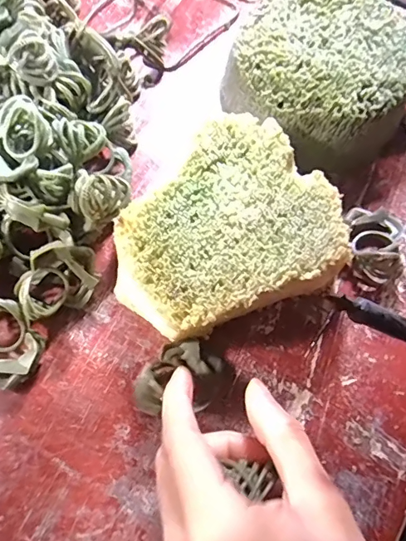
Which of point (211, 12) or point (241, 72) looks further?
point (211, 12)

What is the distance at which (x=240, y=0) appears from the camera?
0.331 metres

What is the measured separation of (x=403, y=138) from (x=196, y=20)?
0.528ft

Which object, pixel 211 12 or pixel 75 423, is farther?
pixel 211 12

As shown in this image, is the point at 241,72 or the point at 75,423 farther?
the point at 241,72

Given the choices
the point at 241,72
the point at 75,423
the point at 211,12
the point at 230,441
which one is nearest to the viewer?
the point at 230,441

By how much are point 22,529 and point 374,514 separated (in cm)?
16.1

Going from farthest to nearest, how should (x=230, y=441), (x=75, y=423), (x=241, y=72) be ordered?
1. (x=241, y=72)
2. (x=75, y=423)
3. (x=230, y=441)

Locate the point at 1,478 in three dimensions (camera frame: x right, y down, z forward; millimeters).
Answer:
(-95, 98, 215)

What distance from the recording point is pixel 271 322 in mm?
248

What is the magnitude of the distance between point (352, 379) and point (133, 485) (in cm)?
12.0

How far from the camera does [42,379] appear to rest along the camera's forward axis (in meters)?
0.233

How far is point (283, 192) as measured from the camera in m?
0.229

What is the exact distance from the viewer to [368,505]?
0.216 m

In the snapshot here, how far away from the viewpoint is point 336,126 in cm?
25.3

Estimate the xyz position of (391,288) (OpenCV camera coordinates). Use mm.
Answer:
(103, 10, 257)

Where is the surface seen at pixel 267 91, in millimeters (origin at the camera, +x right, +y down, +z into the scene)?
(35, -97, 255)

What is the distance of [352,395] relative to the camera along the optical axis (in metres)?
0.235

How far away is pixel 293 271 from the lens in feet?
0.702

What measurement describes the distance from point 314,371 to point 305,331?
0.021 meters

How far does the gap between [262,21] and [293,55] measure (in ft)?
0.106

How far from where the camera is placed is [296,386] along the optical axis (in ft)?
0.774

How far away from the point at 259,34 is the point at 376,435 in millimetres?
223
